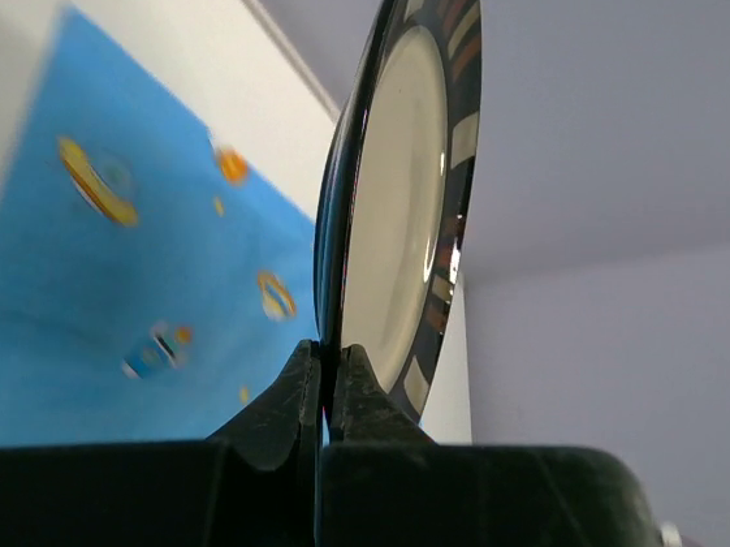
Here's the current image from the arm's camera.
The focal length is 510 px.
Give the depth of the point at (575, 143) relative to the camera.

In camera coordinates, the point at (575, 143) has a depth of 66.4 cm.

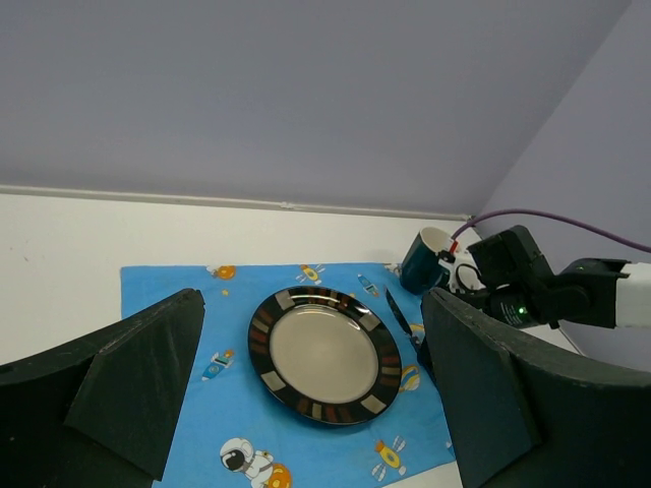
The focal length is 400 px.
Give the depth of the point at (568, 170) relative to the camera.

In camera coordinates, the point at (568, 170) has a depth of 85.5 cm.

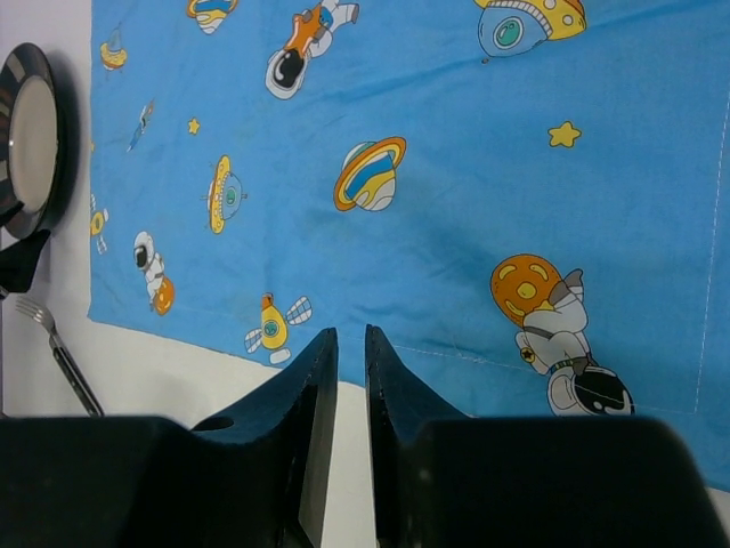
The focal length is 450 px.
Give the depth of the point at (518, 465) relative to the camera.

In camera coordinates, the point at (518, 465) has a depth of 3.2 cm.

